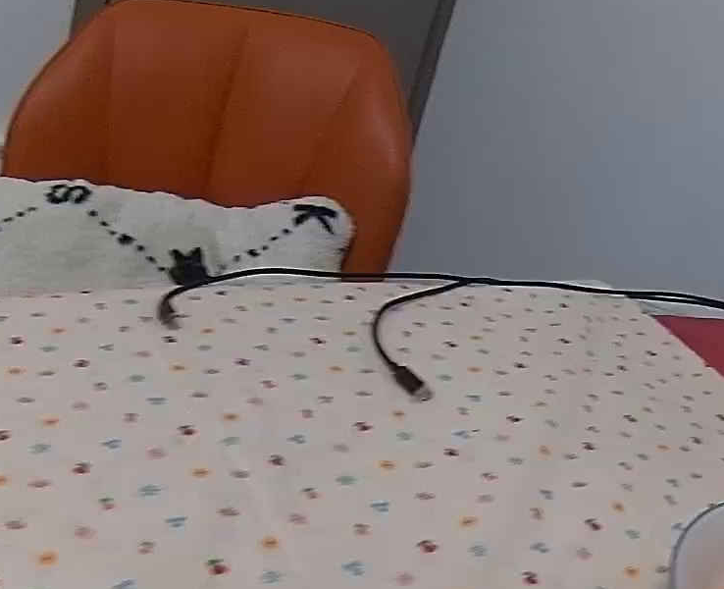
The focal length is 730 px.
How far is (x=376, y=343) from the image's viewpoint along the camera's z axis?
17.01 inches

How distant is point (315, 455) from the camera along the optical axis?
0.332 m

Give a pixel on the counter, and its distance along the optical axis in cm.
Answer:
(107, 472), 29.3 cm

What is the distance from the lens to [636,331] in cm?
56.5

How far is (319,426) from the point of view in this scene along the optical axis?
13.99 inches

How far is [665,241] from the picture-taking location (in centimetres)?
115.1

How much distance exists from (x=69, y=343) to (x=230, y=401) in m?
0.103

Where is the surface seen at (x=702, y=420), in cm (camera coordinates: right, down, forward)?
(22.7, 8.0, 44.5)

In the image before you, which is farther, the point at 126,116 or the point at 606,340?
the point at 126,116

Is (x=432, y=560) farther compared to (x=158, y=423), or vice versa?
(x=158, y=423)

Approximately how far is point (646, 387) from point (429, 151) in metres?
1.395

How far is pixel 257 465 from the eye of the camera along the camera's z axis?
0.318 m

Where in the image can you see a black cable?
(412, 381)

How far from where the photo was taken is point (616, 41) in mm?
1257

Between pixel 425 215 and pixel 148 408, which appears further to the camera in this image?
pixel 425 215

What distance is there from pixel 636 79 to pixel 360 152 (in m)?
0.667

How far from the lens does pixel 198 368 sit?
0.381m

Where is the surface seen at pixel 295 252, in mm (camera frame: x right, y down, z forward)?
(-70, -45, 766)

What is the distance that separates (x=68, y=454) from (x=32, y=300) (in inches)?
6.00
